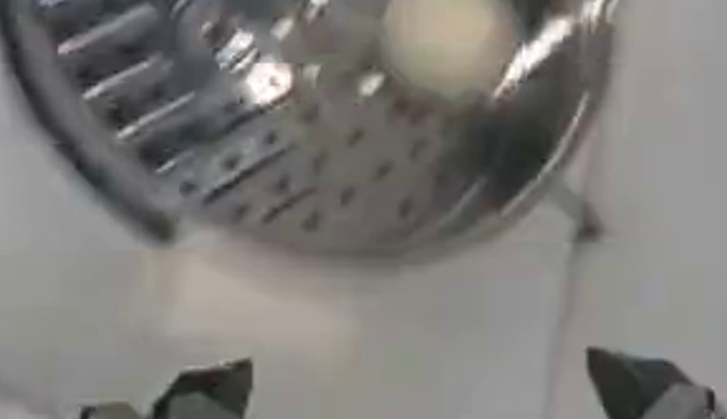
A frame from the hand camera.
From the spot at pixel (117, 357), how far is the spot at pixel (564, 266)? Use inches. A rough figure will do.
About 13 inches.
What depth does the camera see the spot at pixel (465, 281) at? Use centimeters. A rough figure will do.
Looks like 61 centimeters.
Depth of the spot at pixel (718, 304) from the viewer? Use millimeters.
The depth is 513 millimeters.
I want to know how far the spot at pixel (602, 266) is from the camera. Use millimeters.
Around 634 millimeters.
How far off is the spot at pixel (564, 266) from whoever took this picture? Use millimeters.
I'd say 644 millimeters.
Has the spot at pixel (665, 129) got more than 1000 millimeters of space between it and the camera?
No
